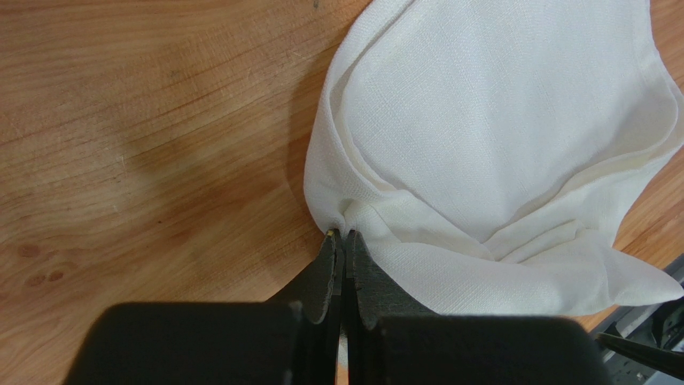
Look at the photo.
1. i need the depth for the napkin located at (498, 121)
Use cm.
17.4 cm
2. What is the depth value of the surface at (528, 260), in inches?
8.3 in
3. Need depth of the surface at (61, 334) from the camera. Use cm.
12.0 cm
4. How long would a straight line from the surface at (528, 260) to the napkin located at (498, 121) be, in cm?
9.2 cm
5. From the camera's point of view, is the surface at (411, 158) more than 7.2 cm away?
Yes
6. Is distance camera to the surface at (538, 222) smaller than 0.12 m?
No
